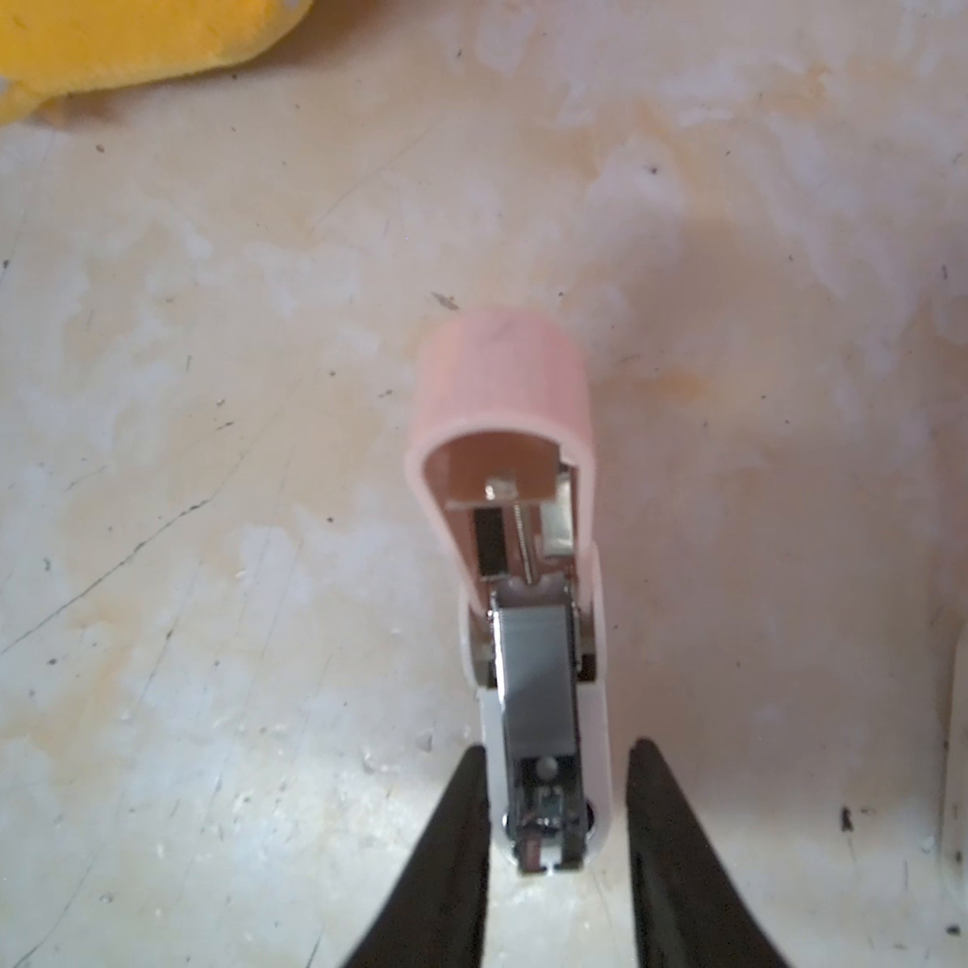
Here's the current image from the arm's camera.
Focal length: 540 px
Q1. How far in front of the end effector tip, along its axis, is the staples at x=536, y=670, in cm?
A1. Close to 1.4 centimeters.

